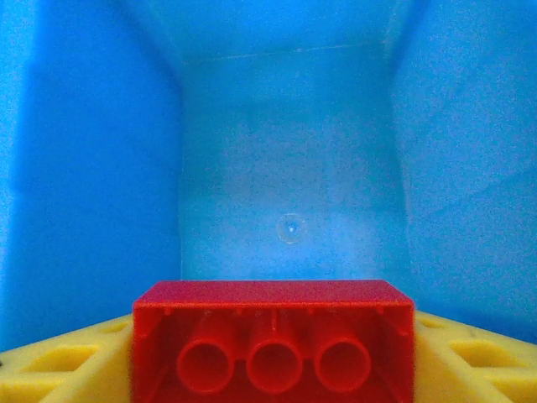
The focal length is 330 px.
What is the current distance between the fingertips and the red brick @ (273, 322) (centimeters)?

2.4

